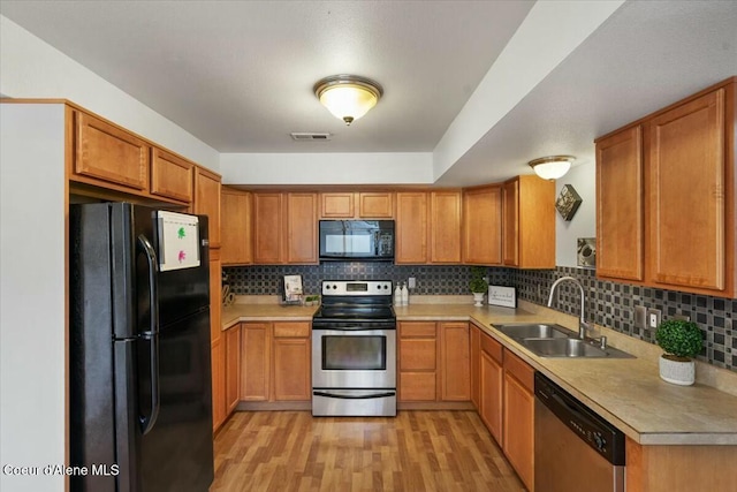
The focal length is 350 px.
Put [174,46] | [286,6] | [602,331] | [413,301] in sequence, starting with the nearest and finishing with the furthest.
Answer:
[286,6], [174,46], [602,331], [413,301]

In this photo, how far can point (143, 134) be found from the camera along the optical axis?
7.20ft

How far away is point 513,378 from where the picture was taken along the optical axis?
2.26m

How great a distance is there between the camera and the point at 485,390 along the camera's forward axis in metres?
2.81

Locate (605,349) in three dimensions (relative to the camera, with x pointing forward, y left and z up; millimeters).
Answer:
(2145, -1467, -643)

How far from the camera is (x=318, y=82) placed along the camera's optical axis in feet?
6.19

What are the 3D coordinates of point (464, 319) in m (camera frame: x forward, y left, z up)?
(3.20, -0.89, -0.68)

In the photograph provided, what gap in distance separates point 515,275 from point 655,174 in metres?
2.24

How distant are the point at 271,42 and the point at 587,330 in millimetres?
2564

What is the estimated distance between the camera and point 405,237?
3578 mm

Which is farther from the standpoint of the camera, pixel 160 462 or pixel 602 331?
pixel 602 331

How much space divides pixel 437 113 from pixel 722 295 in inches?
68.3

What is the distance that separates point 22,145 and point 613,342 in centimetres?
321

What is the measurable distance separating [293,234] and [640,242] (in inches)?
112

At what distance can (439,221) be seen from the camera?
3.59 meters

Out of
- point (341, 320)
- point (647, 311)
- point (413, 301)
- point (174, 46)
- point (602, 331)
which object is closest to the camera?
point (174, 46)

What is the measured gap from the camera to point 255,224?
358cm

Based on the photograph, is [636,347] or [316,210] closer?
[636,347]

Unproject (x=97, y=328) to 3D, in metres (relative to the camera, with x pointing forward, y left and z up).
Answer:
(1.43, 1.12, -0.34)

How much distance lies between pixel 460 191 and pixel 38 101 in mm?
3155

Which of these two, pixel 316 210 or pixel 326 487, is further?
pixel 316 210

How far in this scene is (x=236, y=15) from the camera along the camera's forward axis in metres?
1.35

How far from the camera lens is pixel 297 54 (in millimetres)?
1623
